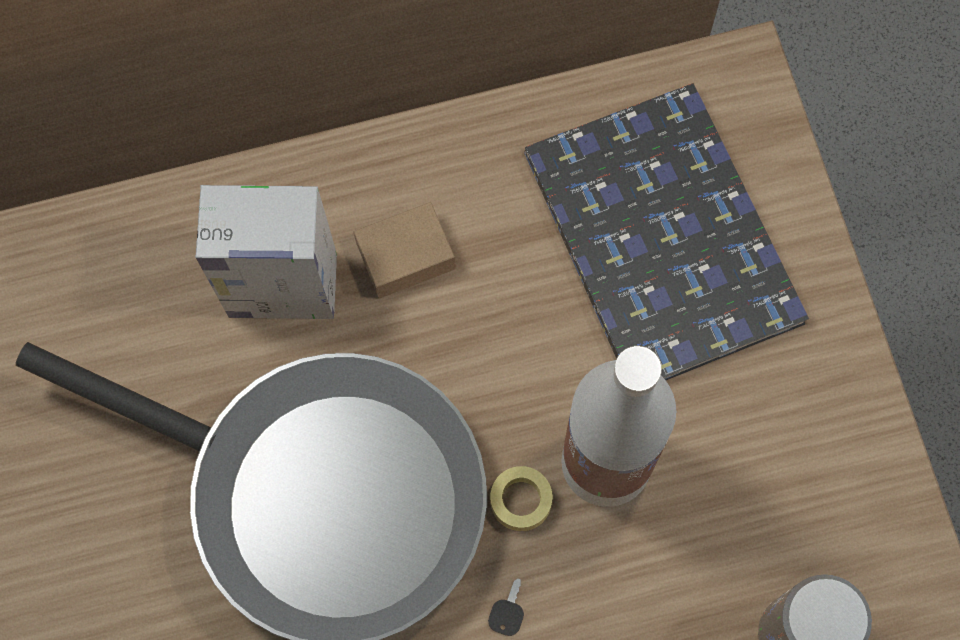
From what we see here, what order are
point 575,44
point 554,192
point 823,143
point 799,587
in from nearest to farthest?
point 799,587 < point 554,192 < point 575,44 < point 823,143

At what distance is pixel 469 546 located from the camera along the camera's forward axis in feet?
4.145

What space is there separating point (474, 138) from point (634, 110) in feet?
0.476

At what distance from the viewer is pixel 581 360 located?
4.424ft

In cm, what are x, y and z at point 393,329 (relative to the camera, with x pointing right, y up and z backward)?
(-7.5, -0.8, -135.8)

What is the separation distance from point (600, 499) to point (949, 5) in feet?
4.969

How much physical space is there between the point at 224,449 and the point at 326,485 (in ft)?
0.295

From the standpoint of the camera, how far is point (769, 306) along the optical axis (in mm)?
1343

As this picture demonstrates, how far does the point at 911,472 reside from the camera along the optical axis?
1.318 m

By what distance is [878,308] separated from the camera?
2346 millimetres

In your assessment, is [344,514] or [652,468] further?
[344,514]

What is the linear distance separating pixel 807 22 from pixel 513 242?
127.3 centimetres

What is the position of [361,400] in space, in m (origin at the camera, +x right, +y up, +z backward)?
(-0.101, -0.068, -1.336)

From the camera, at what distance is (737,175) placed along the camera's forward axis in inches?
54.28

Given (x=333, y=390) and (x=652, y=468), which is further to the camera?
(x=333, y=390)

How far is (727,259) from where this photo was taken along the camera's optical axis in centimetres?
135.6

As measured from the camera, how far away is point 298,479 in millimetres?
1316
